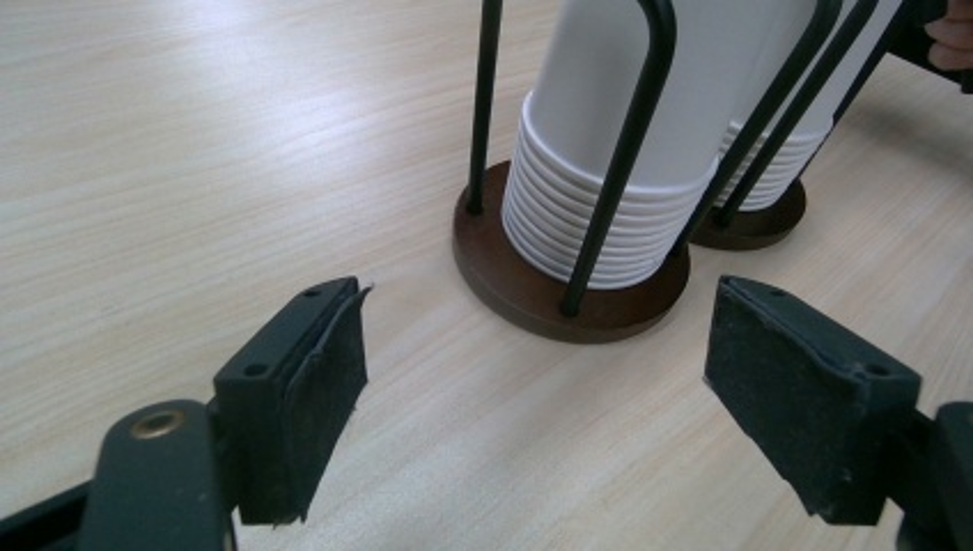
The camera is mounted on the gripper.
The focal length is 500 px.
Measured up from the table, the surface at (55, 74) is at 0.0 centimeters.
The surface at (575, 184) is 5.9 centimeters above the table.
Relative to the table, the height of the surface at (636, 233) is 4.5 centimeters.
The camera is 16.4 centimeters above the table.
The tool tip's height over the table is 7.4 centimeters.
